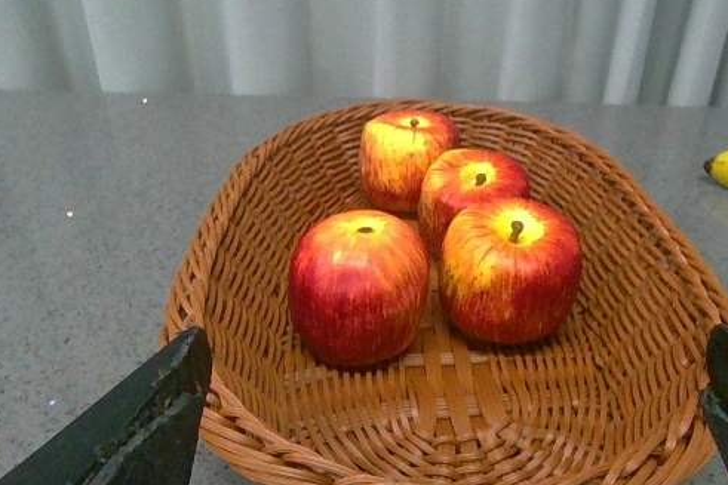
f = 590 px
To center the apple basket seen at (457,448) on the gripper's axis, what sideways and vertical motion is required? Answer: 1.7 centimeters to the right, 14.0 centimeters down
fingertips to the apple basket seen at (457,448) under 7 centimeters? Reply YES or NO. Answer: NO
